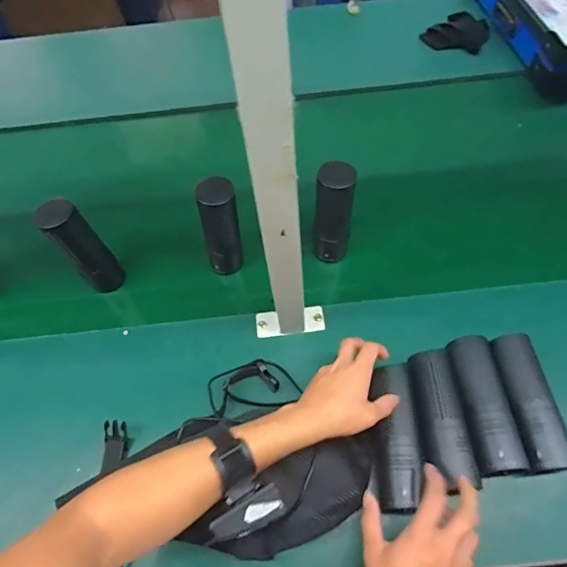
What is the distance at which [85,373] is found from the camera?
64.8 cm

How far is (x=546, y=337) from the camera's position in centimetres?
62.4

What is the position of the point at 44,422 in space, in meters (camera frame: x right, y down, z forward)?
(-0.351, 0.204, 0.635)

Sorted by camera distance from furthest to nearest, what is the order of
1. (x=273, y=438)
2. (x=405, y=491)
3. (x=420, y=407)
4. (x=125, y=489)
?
1. (x=420, y=407)
2. (x=405, y=491)
3. (x=273, y=438)
4. (x=125, y=489)

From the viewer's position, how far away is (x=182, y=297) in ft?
2.413

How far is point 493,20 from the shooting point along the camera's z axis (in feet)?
3.364

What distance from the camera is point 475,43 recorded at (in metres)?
0.975

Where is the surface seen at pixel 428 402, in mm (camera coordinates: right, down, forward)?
(176, 144, 525)

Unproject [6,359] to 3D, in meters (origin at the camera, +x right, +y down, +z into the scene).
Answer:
(-0.420, 0.114, 0.656)

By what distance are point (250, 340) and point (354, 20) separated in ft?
2.942

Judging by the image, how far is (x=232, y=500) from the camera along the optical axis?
1.338 ft

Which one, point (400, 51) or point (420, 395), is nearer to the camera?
point (420, 395)

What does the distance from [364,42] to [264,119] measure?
35.73 inches

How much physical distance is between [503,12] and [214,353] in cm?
103.6

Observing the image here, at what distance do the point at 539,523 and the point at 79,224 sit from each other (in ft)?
2.245

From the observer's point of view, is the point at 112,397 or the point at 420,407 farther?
the point at 112,397

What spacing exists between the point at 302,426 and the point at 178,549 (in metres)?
0.244

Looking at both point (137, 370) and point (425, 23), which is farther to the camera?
point (425, 23)

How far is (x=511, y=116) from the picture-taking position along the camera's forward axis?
86.9 centimetres

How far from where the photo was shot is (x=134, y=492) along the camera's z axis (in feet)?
1.177

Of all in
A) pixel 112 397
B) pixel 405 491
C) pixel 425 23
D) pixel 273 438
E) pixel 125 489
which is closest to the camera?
pixel 125 489

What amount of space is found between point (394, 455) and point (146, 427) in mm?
319

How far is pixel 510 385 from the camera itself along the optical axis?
541mm
